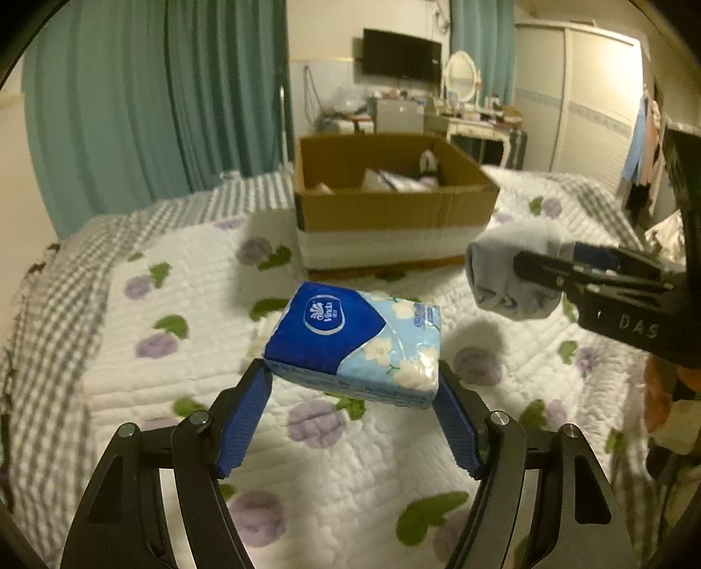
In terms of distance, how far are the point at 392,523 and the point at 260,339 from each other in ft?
0.626

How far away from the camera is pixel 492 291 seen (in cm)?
18.0

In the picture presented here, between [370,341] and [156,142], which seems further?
[156,142]

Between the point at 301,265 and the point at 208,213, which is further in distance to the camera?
the point at 208,213

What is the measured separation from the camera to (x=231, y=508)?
0.132m

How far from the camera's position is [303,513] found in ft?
0.450

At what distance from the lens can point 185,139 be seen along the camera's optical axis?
150.9 centimetres

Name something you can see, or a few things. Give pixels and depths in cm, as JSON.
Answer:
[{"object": "blue tissue pack", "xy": [355, 342], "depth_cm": 11.0}]

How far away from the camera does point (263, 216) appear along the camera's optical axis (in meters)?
0.369

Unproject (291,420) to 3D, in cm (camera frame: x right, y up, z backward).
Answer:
(-4.3, -9.8, -18.9)

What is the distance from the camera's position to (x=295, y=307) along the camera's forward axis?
0.122 m

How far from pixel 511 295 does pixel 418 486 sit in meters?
0.148

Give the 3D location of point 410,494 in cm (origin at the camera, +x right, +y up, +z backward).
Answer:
(4.3, -13.6, -14.2)

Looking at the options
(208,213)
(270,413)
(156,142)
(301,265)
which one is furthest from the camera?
(156,142)

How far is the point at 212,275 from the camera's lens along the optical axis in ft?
0.951

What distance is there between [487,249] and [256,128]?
85.95 inches

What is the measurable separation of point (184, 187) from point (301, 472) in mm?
2135

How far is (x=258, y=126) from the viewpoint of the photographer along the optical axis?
1.743m
